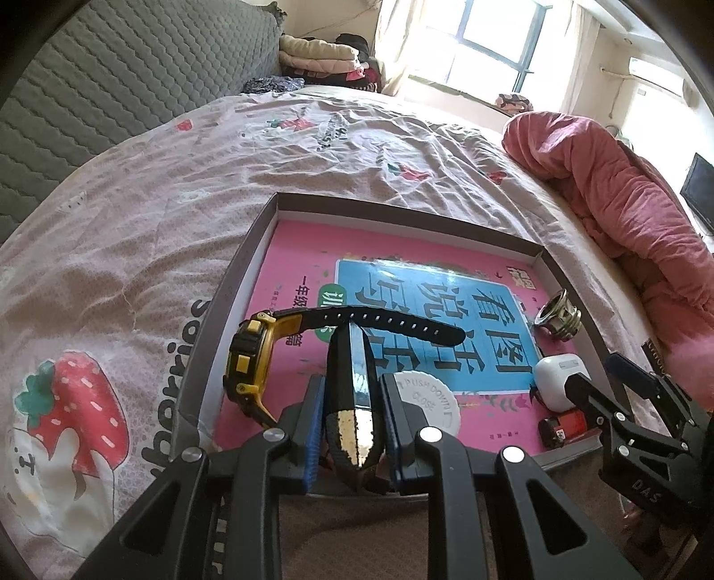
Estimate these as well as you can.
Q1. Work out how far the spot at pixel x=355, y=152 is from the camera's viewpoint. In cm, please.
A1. 37.9 centimeters

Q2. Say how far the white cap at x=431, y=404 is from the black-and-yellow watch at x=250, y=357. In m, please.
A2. 0.088 meters

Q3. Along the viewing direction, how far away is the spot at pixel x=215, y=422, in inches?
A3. 4.6 inches

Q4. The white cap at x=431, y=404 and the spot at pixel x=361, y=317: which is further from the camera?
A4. the spot at pixel x=361, y=317

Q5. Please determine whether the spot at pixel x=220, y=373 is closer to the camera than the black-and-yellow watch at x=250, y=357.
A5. no

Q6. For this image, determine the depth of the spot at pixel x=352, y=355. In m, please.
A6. 0.124 meters

